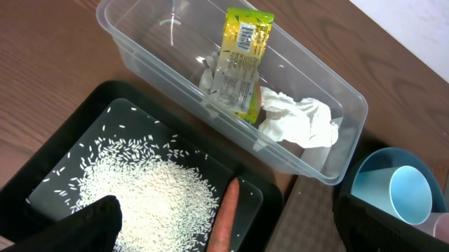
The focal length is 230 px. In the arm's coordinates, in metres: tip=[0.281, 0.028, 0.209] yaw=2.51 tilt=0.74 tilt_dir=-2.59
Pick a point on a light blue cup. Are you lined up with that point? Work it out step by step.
Light blue cup: pixel (403, 198)
Spot straight below the gripper: (171, 186)
Gap right in the picture ≈ 0.323 m
Gap up in the picture ≈ -0.018 m
Picture right, in the arm's axes = (cos(yaw), sin(yaw)) = (cos(2.51), sin(2.51)) = (-0.807, 0.590)
Picture up, in the arm's axes = (-sin(yaw), cos(yaw)) = (-0.590, -0.807)
Move = gap right × picture right + gap up × picture up = 0.323 × (-0.807, 0.590) + (-0.018) × (-0.590, -0.807) = (-0.250, 0.205) m
Target = tip + move = (0.281, 0.028) + (-0.250, 0.205) = (0.031, 0.233) m
Length of the move = √((-0.250)² + 0.205²) = 0.323 m
Lined up (within 0.02 m)? 0.323 ≥ 0.02, so no
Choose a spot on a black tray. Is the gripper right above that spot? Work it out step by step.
Black tray: pixel (25, 218)
Spot straight below the gripper: (171, 186)
Gap right in the picture ≈ -0.151 m
Gap up in the picture ≈ -0.032 m
Picture right, in the arm's axes = (cos(yaw), sin(yaw)) = (cos(2.51), sin(2.51)) = (-0.807, 0.590)
Picture up, in the arm's axes = (-sin(yaw), cos(yaw)) = (-0.590, -0.807)
Move = gap right × picture right + gap up × picture up = -0.151 × (-0.807, 0.590) + (-0.032) × (-0.590, -0.807) = (0.141, -0.063) m
Target = tip + move = (0.281, 0.028) + (0.141, -0.063) = (0.422, -0.035) m
Length of the move = √(0.141² + (-0.063)²) = 0.154 m
Lined up (within 0.02 m)? 0.154 ≥ 0.02, so no
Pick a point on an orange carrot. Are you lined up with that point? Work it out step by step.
Orange carrot: pixel (226, 211)
Spot straight below the gripper: (171, 186)
Gap right in the picture ≈ 0.070 m
Gap up in the picture ≈ -0.031 m
Picture right, in the arm's axes = (cos(yaw), sin(yaw)) = (cos(2.51), sin(2.51)) = (-0.807, 0.590)
Picture up, in the arm's axes = (-sin(yaw), cos(yaw)) = (-0.590, -0.807)
Move = gap right × picture right + gap up × picture up = 0.070 × (-0.807, 0.590) + (-0.031) × (-0.590, -0.807) = (-0.038, 0.066) m
Target = tip + move = (0.281, 0.028) + (-0.038, 0.066) = (0.243, 0.094) m
Length of the move = √((-0.038)² + 0.066²) = 0.076 m
Lined up (within 0.02 m)? 0.076 ≥ 0.02, so no
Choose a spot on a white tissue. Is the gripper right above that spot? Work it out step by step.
White tissue: pixel (297, 122)
Spot straight below the gripper: (171, 186)
Gap right in the picture ≈ 0.155 m
Gap up in the picture ≈ 0.084 m
Picture right, in the arm's axes = (cos(yaw), sin(yaw)) = (cos(2.51), sin(2.51)) = (-0.807, 0.590)
Picture up, in the arm's axes = (-sin(yaw), cos(yaw)) = (-0.590, -0.807)
Move = gap right × picture right + gap up × picture up = 0.155 × (-0.807, 0.590) + 0.084 × (-0.590, -0.807) = (-0.175, 0.024) m
Target = tip + move = (0.281, 0.028) + (-0.175, 0.024) = (0.106, 0.052) m
Length of the move = √((-0.175)² + 0.024²) = 0.177 m
Lined up (within 0.02 m)? 0.177 ≥ 0.02, so no
